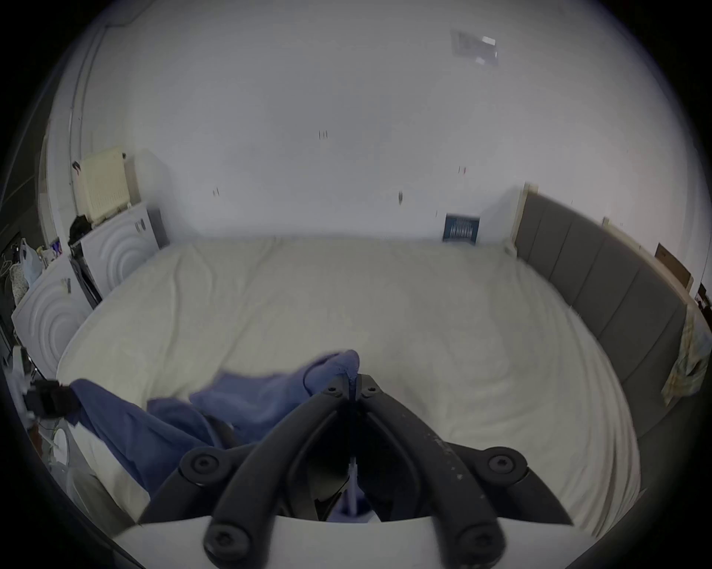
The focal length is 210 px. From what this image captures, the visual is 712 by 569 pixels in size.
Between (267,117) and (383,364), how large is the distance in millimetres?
1065

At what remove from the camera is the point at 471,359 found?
1.238 ft

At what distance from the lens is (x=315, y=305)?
535mm

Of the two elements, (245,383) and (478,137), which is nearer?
(245,383)

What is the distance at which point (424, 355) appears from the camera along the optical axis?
39.8 cm

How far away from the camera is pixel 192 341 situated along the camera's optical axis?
41.1 centimetres

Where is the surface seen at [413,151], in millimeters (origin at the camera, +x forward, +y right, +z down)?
(748, 241, -562)

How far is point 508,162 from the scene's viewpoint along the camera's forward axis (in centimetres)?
68.7

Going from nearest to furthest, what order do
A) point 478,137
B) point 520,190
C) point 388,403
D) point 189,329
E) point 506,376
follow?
point 388,403 → point 506,376 → point 189,329 → point 478,137 → point 520,190

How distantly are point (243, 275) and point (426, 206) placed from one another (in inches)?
31.69

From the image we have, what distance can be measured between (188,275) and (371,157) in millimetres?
896

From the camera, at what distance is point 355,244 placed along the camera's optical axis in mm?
854

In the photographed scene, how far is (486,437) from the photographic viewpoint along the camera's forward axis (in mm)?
246

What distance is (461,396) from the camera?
317 millimetres

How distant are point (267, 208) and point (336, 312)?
29.56 inches

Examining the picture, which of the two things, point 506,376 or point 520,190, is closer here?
point 506,376

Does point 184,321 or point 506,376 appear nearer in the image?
point 506,376

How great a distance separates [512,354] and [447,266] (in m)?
0.390

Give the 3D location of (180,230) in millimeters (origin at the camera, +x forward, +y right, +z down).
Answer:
(1075, -1198, -372)

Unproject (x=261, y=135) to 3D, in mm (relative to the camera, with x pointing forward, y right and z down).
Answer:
(747, -435, -694)

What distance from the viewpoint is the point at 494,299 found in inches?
20.47

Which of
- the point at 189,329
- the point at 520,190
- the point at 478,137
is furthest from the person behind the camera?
the point at 520,190

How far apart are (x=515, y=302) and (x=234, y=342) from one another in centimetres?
75.5
